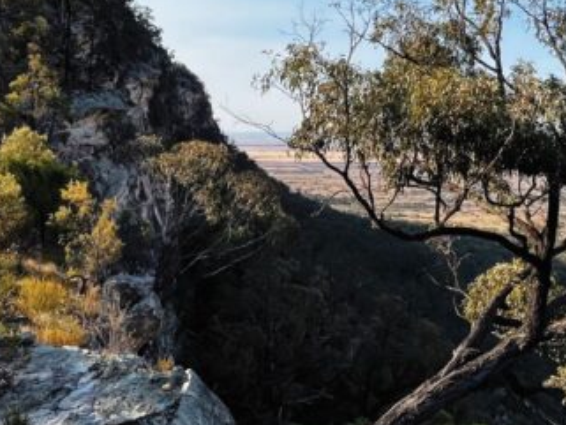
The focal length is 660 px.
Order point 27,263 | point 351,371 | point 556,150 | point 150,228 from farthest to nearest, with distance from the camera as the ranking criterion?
1. point 351,371
2. point 150,228
3. point 27,263
4. point 556,150

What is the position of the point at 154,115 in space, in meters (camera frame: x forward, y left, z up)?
(39.12, 7.72, 5.91)

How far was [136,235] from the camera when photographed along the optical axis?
64.8ft

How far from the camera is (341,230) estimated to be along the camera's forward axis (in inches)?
2662

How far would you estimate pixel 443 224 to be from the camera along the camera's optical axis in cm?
918

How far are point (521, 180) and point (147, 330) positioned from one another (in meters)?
9.14

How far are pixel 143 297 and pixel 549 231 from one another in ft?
33.6

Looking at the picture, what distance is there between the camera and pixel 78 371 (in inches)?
339

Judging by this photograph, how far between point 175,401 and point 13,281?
16.5 feet

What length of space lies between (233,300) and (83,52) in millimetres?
16590

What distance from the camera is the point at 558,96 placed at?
305 inches

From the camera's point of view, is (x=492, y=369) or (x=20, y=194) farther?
(x=20, y=194)

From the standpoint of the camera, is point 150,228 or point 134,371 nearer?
point 134,371

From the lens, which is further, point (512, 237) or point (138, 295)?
point (138, 295)

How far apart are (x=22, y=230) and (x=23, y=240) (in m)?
0.62

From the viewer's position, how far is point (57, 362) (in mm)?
8888

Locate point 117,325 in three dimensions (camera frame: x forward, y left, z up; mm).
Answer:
(11234, 2762, -1841)

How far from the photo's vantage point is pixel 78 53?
118 ft

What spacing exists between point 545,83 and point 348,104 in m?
2.49

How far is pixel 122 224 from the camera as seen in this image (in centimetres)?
1963

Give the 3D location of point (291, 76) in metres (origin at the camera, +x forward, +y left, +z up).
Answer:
(9.07, -0.13, 1.92)

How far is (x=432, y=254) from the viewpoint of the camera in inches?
2782

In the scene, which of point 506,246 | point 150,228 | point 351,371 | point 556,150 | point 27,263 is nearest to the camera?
point 556,150
